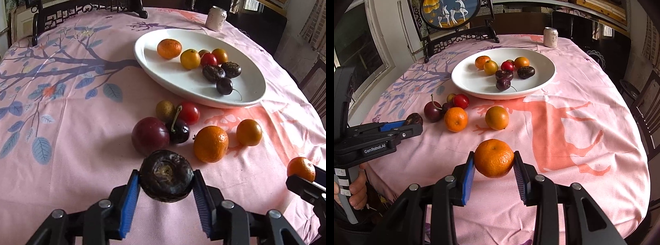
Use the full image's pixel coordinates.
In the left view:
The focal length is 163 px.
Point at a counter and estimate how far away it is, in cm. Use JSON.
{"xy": [34, 189], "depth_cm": 12.3}
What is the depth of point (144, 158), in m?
0.173
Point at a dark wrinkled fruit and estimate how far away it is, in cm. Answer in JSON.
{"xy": [167, 179], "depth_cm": 11.2}
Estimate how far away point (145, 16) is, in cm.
45.6
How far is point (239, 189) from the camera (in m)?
0.167
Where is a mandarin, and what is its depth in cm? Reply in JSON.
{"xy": [301, 168], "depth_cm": 12.1}
